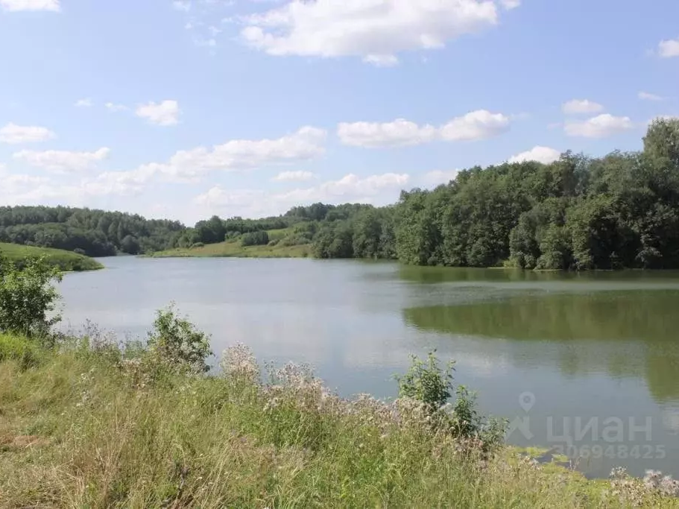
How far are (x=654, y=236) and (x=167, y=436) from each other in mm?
58917

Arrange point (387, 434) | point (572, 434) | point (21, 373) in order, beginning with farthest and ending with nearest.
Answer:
point (572, 434)
point (21, 373)
point (387, 434)

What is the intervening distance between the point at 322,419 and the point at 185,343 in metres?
6.66

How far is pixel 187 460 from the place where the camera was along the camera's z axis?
364cm

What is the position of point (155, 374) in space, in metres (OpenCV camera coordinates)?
(-2.33, 1.52, 7.08)

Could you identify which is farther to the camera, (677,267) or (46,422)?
(677,267)

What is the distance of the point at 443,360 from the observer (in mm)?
15840

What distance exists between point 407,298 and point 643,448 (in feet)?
77.5

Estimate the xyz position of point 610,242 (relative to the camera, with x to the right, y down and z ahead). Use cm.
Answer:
(2703, -119, 5449)

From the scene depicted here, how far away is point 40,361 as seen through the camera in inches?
309

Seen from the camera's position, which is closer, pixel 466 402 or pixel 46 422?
pixel 46 422

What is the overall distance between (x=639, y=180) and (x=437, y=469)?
59.4 m

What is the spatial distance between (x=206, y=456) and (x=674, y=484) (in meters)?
5.04

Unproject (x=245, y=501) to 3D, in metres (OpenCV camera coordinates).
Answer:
(-0.56, 1.48, 3.34)

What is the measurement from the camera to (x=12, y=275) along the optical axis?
41.5ft

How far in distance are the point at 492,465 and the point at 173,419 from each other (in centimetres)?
272

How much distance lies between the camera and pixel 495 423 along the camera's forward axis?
7753 mm

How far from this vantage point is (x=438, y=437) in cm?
523

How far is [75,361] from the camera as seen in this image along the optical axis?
7878mm

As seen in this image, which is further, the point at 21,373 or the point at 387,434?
the point at 21,373

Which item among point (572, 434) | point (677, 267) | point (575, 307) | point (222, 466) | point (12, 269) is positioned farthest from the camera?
point (677, 267)

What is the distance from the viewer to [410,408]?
18.4ft

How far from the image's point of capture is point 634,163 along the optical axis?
5677 cm
